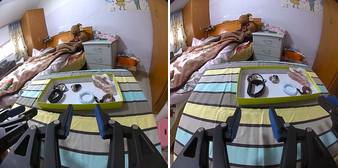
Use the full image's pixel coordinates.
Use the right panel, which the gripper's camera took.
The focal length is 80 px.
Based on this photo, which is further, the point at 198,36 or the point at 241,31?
the point at 198,36

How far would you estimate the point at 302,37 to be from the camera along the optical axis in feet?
3.215

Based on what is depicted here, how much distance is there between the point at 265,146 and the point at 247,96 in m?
0.149

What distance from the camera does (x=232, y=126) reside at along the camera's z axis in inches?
2.90

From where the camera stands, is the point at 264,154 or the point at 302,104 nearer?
the point at 264,154

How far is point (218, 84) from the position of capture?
10.98 inches

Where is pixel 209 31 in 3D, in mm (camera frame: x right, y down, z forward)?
(-1150, -1390, 1492)

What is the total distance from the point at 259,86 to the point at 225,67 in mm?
209

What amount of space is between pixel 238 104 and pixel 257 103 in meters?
0.050

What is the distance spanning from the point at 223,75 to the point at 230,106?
0.161 meters

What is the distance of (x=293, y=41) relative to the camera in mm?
1096

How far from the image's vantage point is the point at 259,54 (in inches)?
41.30

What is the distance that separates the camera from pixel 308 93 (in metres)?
0.227

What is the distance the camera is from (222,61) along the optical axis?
0.614 metres

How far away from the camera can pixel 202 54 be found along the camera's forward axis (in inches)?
28.89

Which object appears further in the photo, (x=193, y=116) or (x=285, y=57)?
(x=285, y=57)

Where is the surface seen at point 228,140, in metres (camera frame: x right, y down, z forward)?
(-0.026, 0.055, 0.061)
